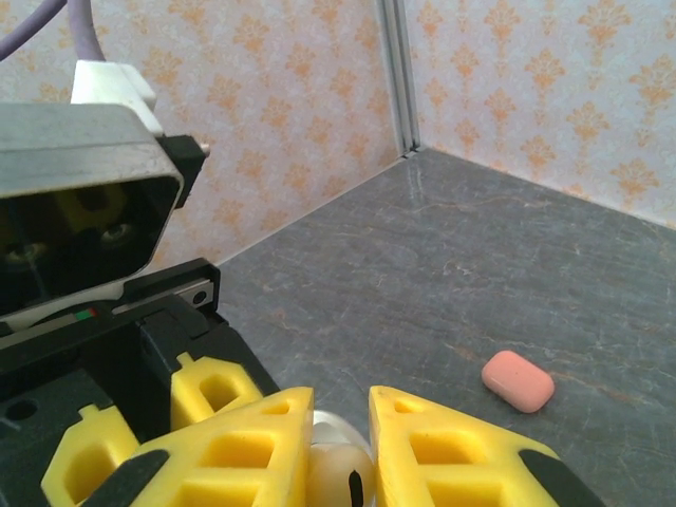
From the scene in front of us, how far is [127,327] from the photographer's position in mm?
122

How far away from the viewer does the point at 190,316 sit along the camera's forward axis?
0.132 m

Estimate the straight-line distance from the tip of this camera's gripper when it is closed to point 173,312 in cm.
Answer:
6.8

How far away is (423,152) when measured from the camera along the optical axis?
31.71 inches

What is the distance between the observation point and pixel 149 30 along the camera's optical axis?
55.4cm

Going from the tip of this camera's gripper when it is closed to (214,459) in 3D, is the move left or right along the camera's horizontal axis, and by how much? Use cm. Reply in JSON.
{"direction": "left", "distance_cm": 2.2}

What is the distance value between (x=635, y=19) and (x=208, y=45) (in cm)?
54.4

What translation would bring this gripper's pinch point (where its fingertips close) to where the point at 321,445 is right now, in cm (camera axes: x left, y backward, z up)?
(0.5, 0.7, -0.6)

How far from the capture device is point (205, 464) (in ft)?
0.212

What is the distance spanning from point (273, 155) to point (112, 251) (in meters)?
0.660

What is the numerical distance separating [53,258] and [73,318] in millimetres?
42

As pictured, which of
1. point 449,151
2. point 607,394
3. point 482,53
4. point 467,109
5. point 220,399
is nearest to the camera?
point 220,399

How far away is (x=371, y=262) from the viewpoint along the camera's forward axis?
58.2cm

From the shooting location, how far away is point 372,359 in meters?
0.455

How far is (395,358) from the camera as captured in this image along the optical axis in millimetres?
448

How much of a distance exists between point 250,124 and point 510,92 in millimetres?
415

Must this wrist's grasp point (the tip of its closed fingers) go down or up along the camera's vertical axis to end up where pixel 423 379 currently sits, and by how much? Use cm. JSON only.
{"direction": "down", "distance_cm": 9.7}

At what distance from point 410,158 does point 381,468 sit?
769mm

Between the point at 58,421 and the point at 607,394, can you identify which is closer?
the point at 58,421

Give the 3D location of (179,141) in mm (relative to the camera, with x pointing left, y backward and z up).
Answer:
(44, -110, 29)

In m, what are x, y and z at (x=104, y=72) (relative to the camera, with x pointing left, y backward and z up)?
(0.065, -0.112, 0.049)

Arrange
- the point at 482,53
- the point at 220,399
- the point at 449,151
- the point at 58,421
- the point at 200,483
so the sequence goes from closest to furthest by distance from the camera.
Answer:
the point at 200,483
the point at 58,421
the point at 220,399
the point at 482,53
the point at 449,151

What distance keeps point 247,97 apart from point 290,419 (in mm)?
670

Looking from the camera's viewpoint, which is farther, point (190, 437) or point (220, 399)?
point (220, 399)

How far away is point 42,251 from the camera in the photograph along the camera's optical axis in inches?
3.23

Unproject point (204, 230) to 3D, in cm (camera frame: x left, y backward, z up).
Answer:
(24.0, -71.8, 3.3)

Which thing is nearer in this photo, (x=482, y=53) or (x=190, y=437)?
(x=190, y=437)
